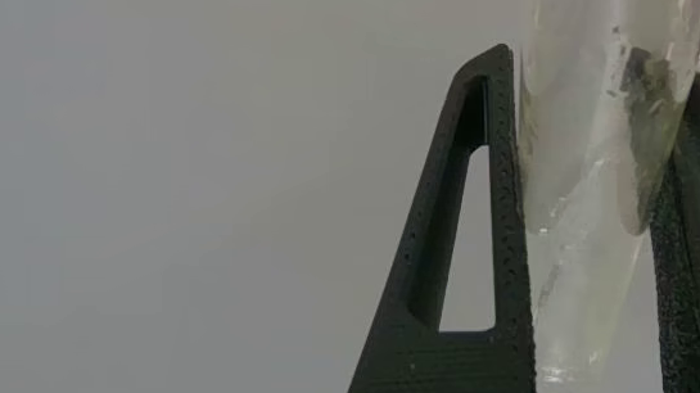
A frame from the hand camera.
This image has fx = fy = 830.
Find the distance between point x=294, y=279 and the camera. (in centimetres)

42.7 centimetres.

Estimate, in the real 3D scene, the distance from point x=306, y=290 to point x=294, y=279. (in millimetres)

8 millimetres.

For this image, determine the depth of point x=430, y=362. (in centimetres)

8.0 centimetres.

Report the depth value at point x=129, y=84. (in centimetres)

45.3 centimetres.

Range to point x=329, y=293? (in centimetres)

42.2 centimetres.

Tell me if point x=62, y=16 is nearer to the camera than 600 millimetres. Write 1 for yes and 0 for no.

1

